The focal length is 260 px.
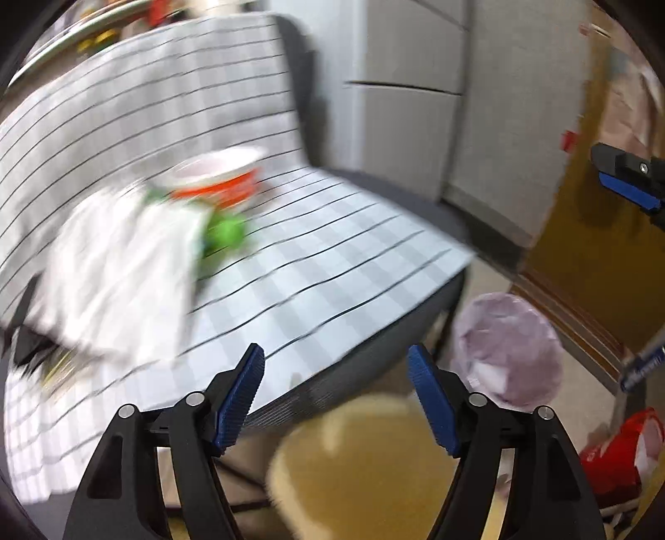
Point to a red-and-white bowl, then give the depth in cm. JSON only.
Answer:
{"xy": [216, 177], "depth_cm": 27.6}

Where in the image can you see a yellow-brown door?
[582, 258]

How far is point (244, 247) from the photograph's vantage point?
288 mm

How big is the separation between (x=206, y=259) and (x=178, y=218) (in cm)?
6.1

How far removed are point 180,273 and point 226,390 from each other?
20.6cm

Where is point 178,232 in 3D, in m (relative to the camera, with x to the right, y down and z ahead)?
(-0.176, -0.053, 0.250)

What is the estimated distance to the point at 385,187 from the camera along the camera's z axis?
1.145 ft

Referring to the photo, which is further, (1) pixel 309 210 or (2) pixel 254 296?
(1) pixel 309 210

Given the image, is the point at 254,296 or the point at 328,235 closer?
the point at 254,296

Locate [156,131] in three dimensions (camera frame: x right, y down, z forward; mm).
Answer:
(-265, -221, 267)

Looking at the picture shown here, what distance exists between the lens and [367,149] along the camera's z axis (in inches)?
21.88

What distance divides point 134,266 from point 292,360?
0.720ft

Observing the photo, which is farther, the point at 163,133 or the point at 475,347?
the point at 475,347

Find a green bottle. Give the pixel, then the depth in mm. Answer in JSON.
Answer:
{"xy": [225, 233], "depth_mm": 270}

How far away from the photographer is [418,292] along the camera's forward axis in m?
0.23

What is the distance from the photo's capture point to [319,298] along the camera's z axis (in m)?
0.24

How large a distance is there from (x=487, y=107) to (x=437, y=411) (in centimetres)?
100.3

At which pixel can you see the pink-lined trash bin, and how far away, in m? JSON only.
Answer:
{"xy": [507, 349], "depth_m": 0.458}

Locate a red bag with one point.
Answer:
(619,453)

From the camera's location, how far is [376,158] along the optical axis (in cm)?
59.4

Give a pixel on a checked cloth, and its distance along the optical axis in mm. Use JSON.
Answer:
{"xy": [316, 266], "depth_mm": 267}

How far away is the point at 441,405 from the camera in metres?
0.07

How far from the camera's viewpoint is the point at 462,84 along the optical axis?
0.63m
